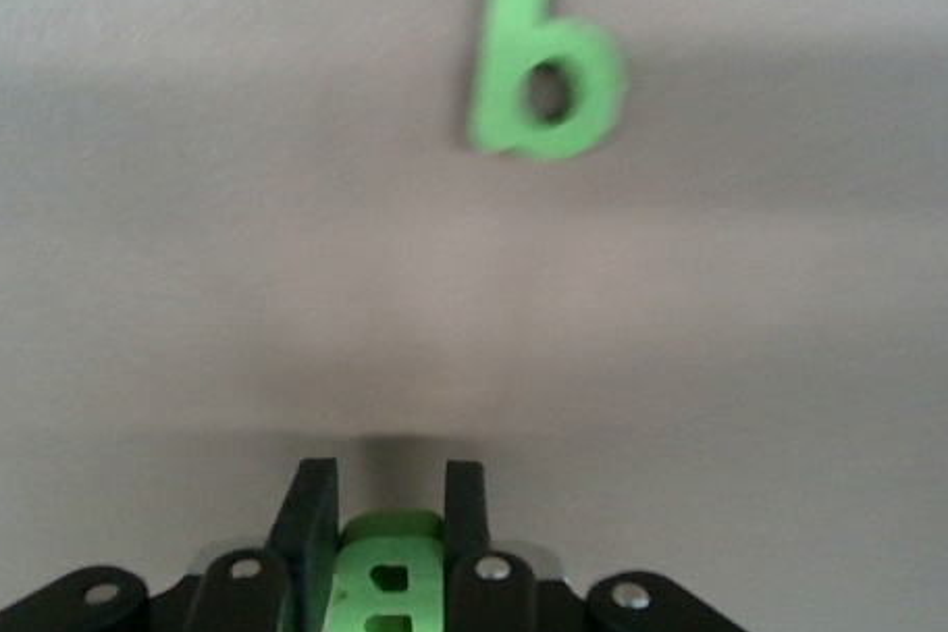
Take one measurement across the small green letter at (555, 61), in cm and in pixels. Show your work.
Physical size ≈ 2.5 cm
Opposite edges: (480, 51), (620, 70)
Size in pixels = √((620 - 480)² + (70 - 51)²) = 141 px
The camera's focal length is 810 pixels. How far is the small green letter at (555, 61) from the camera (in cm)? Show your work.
Depth = focal length × physical size / size in pixels = 810 × 2.5 / 141 = 14.4 cm
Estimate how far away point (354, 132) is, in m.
0.154
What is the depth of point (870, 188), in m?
0.149
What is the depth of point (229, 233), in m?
0.161
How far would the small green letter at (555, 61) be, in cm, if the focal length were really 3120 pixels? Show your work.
Depth = focal length × physical size / size in pixels = 3120 × 2.5 / 141 = 55.3 cm
